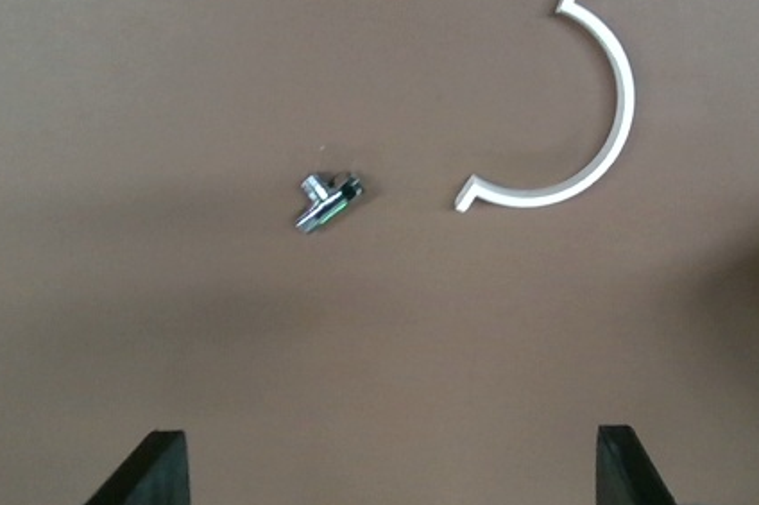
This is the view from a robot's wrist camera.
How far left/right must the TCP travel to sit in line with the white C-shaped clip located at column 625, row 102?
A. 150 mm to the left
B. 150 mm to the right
B.
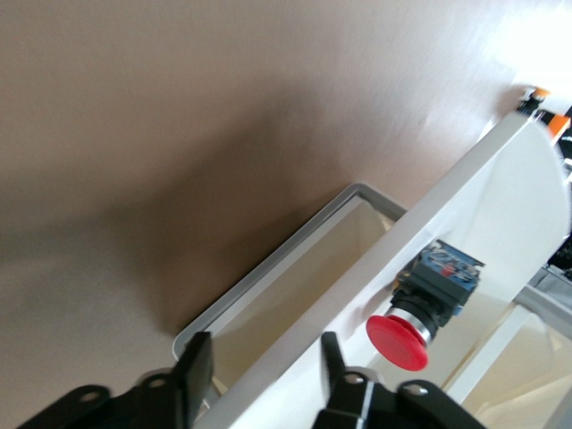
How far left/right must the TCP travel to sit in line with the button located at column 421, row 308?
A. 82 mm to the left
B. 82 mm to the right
B.
